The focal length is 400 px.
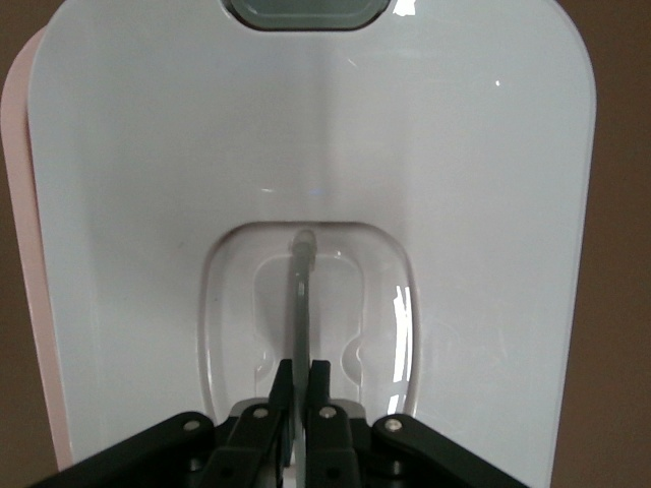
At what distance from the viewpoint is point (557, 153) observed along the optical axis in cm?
16.1

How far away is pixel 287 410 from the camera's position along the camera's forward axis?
5.00 inches

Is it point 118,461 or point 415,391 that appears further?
point 415,391

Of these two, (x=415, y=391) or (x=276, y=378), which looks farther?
(x=415, y=391)

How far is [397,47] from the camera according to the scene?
152 millimetres

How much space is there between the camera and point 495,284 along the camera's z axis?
0.565 feet

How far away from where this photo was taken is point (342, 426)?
11.1 centimetres

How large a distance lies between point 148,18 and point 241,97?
0.147 feet

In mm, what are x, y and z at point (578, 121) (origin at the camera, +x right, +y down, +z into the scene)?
(102, -52, 160)

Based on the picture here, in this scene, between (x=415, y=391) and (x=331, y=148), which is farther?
(x=415, y=391)

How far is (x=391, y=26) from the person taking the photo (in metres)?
0.150

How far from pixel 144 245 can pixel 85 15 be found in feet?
0.301

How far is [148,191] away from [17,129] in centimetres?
6.9

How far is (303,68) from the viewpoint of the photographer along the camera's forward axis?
152mm

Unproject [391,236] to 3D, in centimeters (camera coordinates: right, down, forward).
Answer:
(2.7, -0.5, 16.9)

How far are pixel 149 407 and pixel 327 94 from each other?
16.2 cm

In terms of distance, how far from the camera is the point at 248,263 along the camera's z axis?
17.2 centimetres

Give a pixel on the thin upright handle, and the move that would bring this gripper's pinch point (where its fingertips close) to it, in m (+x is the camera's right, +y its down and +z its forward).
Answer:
(302, 276), offset (-0.001, -0.051, 0.003)
